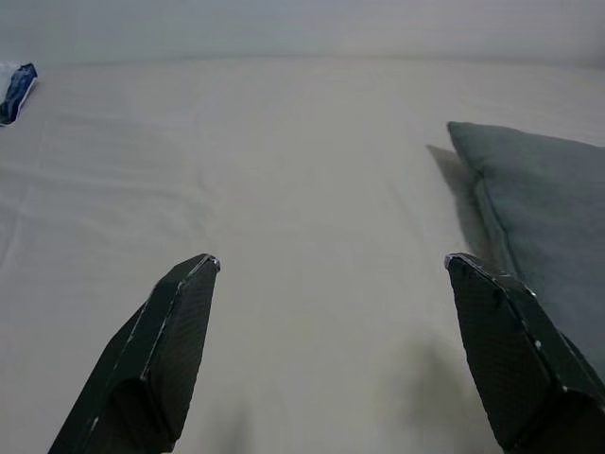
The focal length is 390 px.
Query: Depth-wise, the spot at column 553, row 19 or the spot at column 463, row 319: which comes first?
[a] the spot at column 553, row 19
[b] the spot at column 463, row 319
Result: [b] the spot at column 463, row 319
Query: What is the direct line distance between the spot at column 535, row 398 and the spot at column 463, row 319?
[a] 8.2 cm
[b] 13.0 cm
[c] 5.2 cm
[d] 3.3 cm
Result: [d] 3.3 cm
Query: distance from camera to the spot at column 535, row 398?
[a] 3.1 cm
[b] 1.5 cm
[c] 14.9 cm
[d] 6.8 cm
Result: [d] 6.8 cm
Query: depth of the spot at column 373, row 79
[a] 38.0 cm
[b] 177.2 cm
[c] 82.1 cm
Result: [c] 82.1 cm
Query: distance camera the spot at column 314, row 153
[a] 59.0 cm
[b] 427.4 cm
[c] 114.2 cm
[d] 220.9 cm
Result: [a] 59.0 cm
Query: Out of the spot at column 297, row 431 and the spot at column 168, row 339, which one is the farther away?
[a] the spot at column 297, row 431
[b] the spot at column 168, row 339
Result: [a] the spot at column 297, row 431
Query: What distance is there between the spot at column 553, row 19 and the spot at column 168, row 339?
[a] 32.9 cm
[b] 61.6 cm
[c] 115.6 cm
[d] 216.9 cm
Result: [c] 115.6 cm
